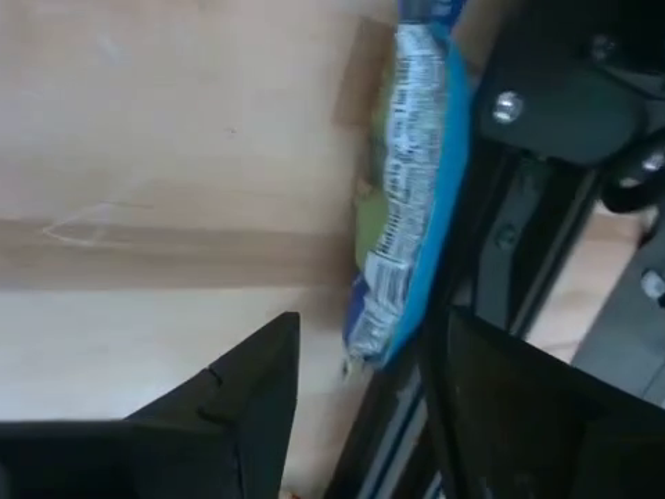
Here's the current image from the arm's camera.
(1) Guess how far the frame rail located at [539, 208] is from the lens. Report lengths in cm.
Solution: 17.4 centimeters.
(2) By how much does the camera's distance to the spot at pixel [559, 201] exceed its distance to the spot at pixel [263, 341] (cm)?
Solution: 9.0 centimeters.
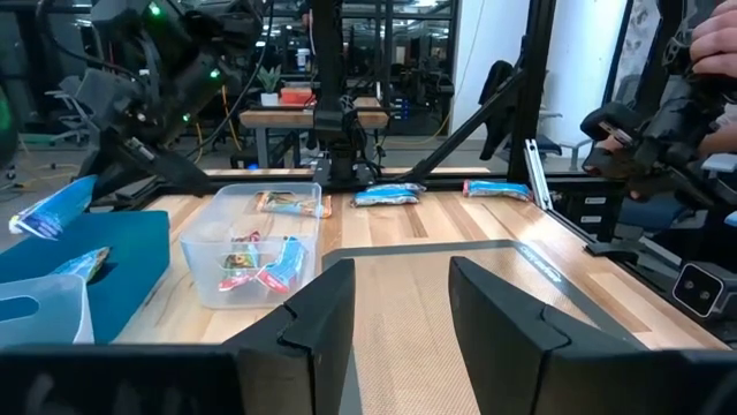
(3) Guess how far the bin located at [48, 319] is from the lens. Report lengths in cm.
Solution: 30.1 centimeters.
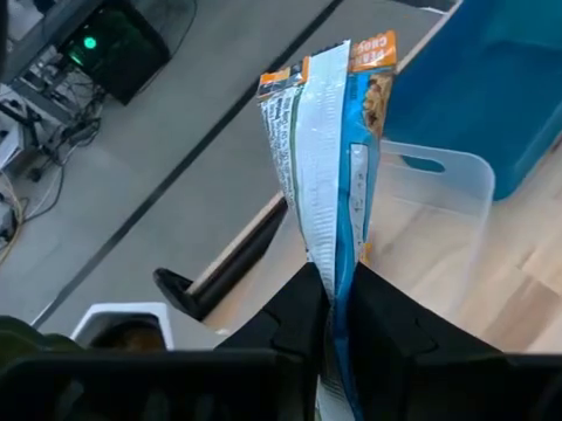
(4) Guess how far the granola bar located at [326, 152] is from the lens. Report lengths in cm.
Solution: 9.2 centimeters.
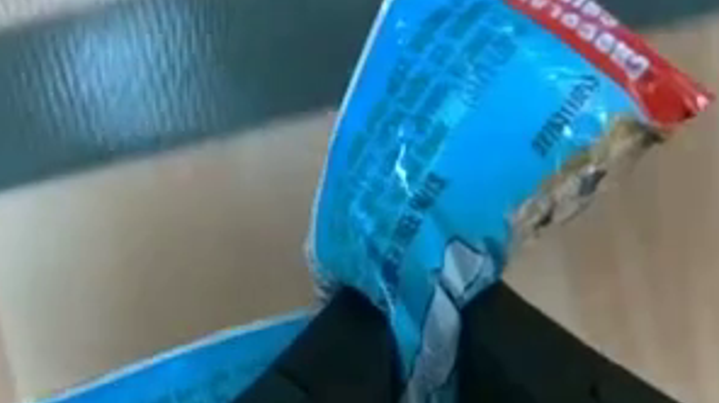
(5) Guess how far the spot at pixel [574, 180] is from the lens. Report lengths in cm.
Solution: 9.1 centimeters.
